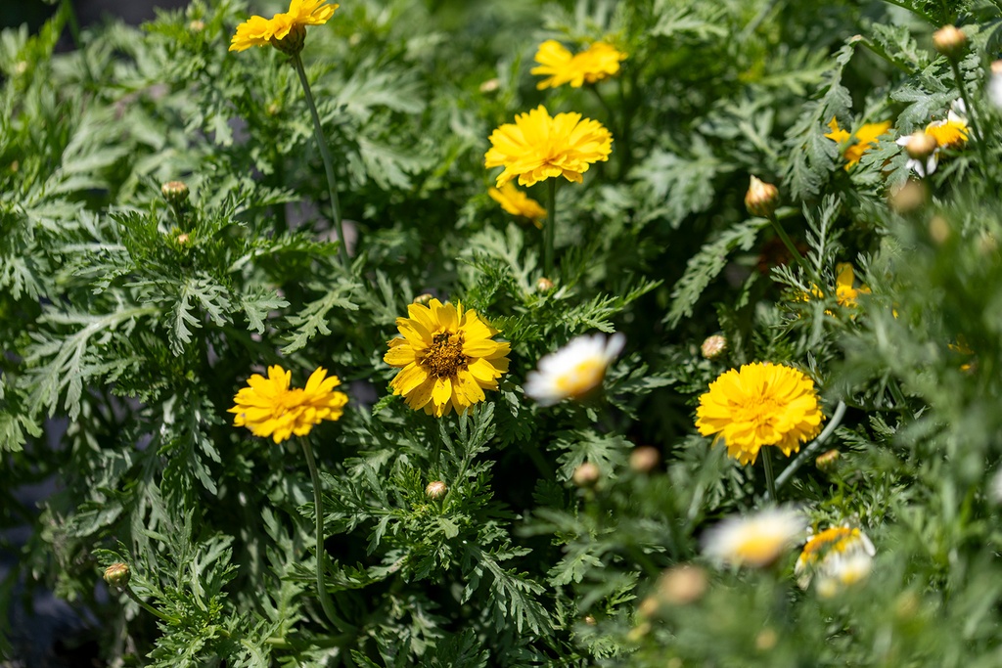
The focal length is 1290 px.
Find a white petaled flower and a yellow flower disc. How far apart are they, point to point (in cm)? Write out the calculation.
White petaled flower: at (754, 538), depth ≈ 37.9 cm
Yellow flower disc: at (759, 410), depth ≈ 48.3 cm
Gap across the image ≈ 3.9 cm
Depth gap = 48.3 − 37.9 = 10.4 cm
Total distance = √(gap across the image² + depth gap²) = √(3.9² + 10.4²) = 11.1 cm
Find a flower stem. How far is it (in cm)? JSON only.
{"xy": [327, 163], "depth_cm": 55.0}
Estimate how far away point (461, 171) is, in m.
0.665
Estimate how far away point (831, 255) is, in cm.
52.7
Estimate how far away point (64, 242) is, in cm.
57.7
